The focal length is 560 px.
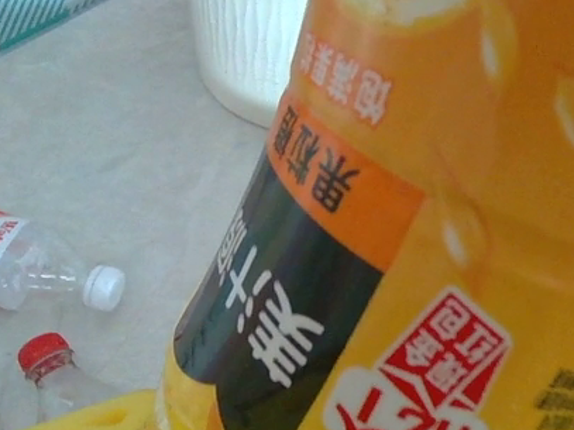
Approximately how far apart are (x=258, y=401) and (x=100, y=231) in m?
0.451

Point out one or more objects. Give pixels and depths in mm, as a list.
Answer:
- orange label (502, 196): 50 mm

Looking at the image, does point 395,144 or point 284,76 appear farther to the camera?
point 284,76

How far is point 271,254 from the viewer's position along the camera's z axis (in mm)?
61

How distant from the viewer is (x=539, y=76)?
0.156ft

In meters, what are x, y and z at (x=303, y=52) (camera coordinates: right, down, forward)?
(0.002, -0.019, 0.064)

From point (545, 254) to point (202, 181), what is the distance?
48.7cm

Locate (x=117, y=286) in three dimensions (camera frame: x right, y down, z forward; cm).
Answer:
(-12.3, 5.3, 41.9)

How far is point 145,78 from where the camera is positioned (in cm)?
59.3

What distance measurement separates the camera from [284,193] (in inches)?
2.44

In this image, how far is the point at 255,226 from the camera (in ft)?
0.215

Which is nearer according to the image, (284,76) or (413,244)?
(413,244)

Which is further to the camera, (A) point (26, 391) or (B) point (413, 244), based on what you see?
(A) point (26, 391)

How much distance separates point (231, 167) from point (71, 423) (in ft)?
1.524

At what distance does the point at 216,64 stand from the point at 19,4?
0.773ft

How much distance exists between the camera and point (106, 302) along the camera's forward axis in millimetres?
411

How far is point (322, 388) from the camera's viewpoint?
0.187 ft

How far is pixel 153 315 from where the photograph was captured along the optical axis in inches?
17.61
